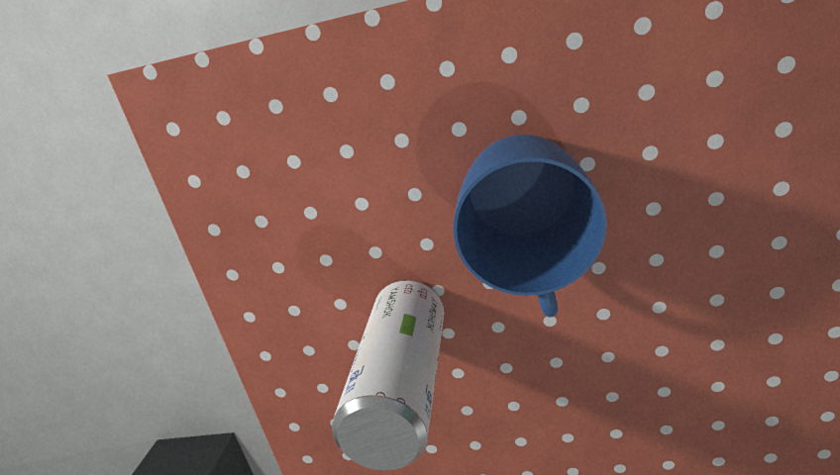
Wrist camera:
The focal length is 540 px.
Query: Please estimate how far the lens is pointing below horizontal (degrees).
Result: 64
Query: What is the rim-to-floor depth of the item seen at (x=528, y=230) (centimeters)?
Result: 7
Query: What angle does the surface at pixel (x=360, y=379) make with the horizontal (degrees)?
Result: 90
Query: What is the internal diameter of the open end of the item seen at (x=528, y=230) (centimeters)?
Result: 8
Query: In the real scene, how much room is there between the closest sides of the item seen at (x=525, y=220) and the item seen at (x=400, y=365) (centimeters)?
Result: 6
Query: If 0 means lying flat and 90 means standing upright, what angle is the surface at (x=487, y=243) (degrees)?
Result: 84
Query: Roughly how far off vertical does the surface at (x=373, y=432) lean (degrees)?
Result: 90
